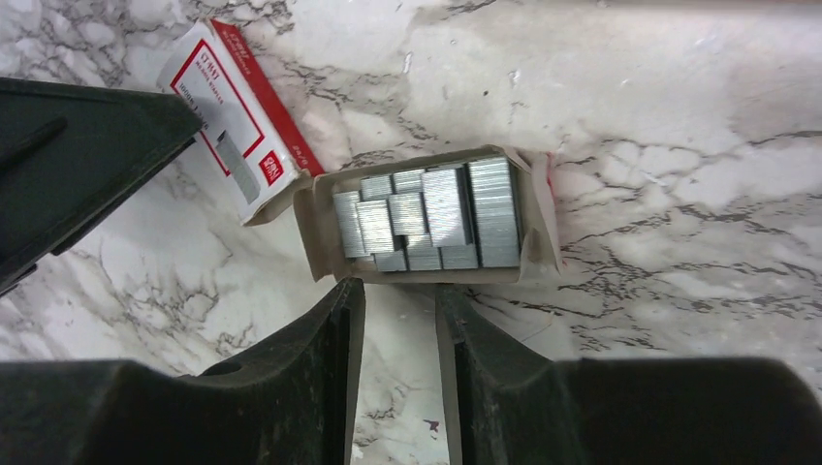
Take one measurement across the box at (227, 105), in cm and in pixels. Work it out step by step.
Actual size ≈ 7.3 cm
Edge pixels: (185, 35), (288, 205)
Apparent size = √((288 - 185)² + (205 - 35)²) = 199 px
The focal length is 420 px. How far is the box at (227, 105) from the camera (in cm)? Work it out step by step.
Distance from the camera = focal length × actual size / apparent size = 420 × 7.3 / 199 = 15.4 cm
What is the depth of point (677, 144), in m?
0.11
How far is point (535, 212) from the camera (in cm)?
12.6
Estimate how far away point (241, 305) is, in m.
0.20
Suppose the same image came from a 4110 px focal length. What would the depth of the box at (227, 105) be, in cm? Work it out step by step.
Distance from the camera = focal length × actual size / apparent size = 4110 × 7.3 / 199 = 150.8 cm
